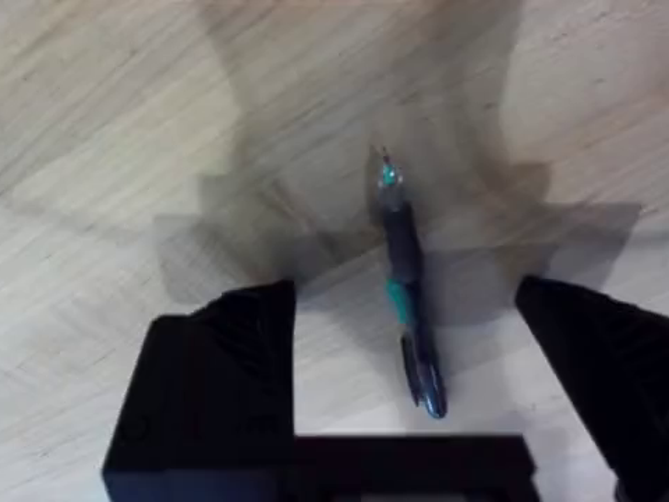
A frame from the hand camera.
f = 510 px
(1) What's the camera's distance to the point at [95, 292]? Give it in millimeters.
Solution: 194 millimetres
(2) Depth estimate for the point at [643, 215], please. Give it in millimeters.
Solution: 204 millimetres
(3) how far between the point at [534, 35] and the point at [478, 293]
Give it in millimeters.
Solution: 103 millimetres
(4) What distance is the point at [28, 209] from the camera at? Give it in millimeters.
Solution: 169 millimetres
